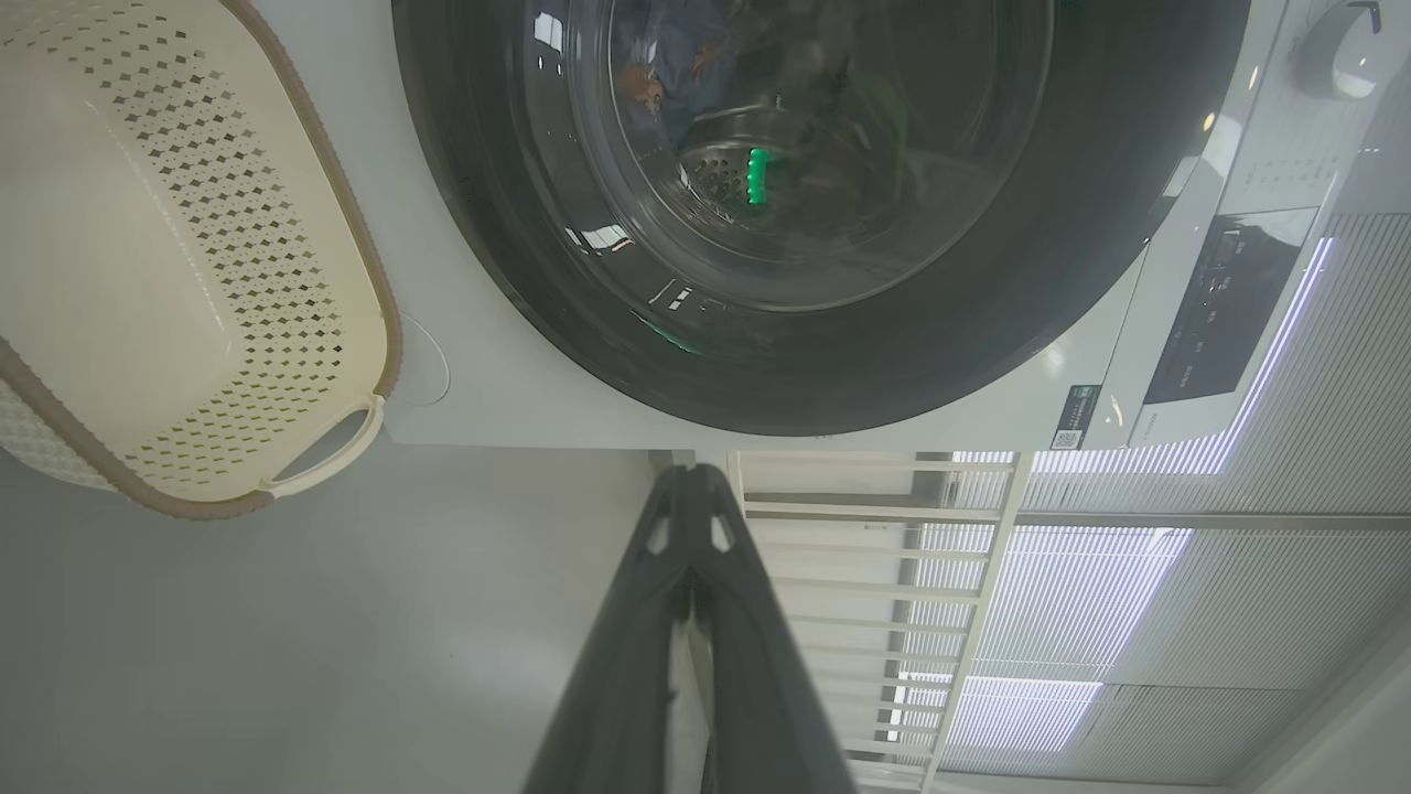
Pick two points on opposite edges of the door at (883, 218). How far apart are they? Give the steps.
Real size ≈ 43.9 cm
Endpoints: (453, 218), (1161, 218)
Apparent size = 1161 - 453 = 708 px
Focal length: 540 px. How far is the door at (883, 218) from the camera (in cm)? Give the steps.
Depth = focal length × real size / apparent size = 540 × 43.9 / 708 = 33.5 cm
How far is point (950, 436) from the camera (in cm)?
44.4
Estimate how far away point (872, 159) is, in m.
0.38
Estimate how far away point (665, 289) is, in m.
0.40
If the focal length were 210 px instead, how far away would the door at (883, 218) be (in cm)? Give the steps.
Depth = focal length × real size / apparent size = 210 × 43.9 / 708 = 13.0 cm
